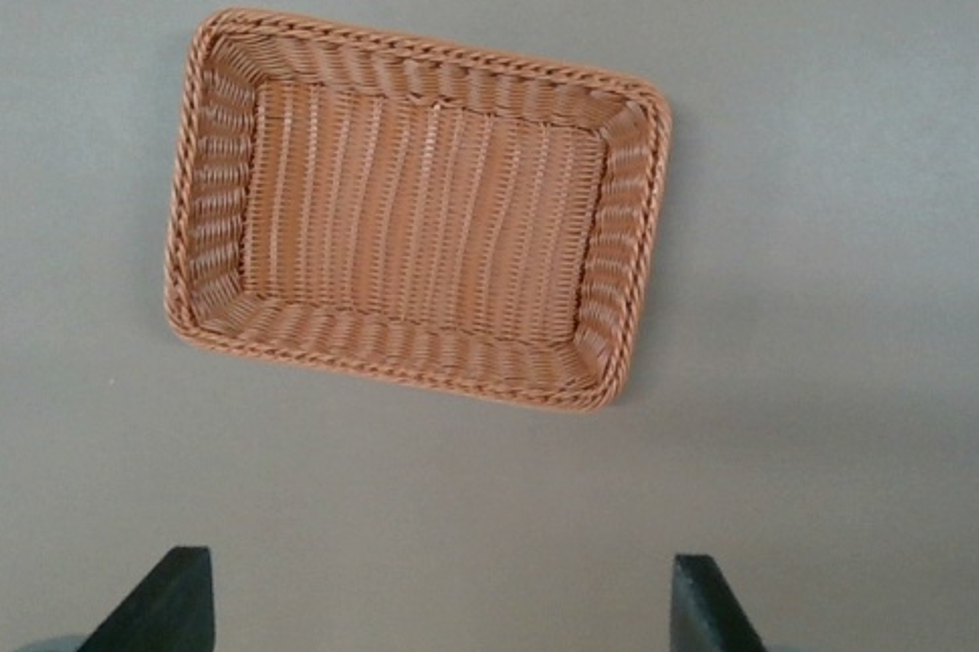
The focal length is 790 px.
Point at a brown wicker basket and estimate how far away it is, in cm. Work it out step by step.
Pixel: (412, 210)
Opposite edges: (176, 169), (649, 251)
Span in the image = √((649 - 176)² + (251 - 169)²) = 480 px
True span ≈ 34.3 cm
Distance from the camera = focal length · true span / span in the image = 790 · 34.3 / 480 = 56.5 cm
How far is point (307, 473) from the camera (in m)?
0.645
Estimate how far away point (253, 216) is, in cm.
61.6
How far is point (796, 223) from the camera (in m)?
0.621
